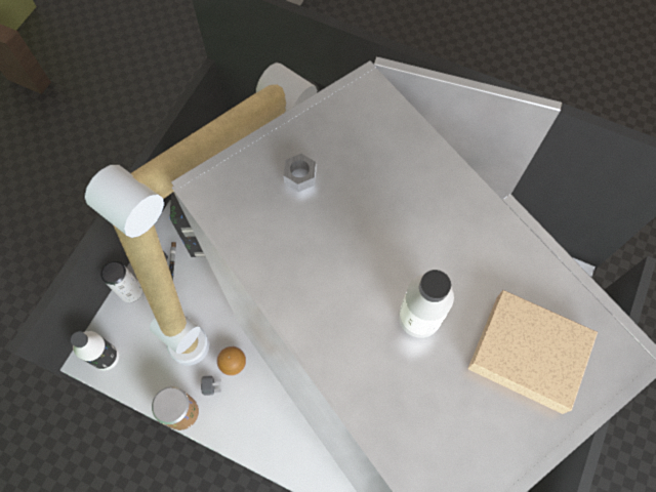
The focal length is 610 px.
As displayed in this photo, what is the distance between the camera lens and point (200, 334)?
1.348 m

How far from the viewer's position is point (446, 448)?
0.653 m

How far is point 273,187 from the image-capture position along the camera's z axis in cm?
77.5

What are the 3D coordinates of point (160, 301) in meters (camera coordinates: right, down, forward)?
(-0.288, 0.096, 1.056)

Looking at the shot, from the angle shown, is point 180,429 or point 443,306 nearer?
point 443,306

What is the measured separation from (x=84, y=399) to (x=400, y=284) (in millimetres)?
1552

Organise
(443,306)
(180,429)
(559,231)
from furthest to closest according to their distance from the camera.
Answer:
(559,231) > (180,429) > (443,306)

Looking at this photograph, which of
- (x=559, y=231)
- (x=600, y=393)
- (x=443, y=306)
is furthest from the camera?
(x=559, y=231)

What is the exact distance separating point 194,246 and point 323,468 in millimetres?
560

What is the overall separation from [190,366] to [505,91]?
2.928 ft

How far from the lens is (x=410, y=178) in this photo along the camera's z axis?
2.557 feet

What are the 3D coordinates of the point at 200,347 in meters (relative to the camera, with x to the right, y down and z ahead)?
(-0.277, 0.222, 1.336)

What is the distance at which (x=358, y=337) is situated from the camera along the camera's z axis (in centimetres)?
70.0

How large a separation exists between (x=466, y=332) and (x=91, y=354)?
844 mm

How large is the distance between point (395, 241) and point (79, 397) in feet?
5.111

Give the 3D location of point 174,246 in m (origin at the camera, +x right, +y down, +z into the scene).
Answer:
(-0.363, 0.001, 1.455)

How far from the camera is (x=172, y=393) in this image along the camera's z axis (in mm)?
1225

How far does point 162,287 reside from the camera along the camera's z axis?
39.99 inches

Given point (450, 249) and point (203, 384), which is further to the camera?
point (203, 384)

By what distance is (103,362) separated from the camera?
4.266 feet

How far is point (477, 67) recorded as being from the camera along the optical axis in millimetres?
2445

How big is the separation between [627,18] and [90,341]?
243.4 cm

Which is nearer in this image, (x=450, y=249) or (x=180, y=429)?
(x=450, y=249)
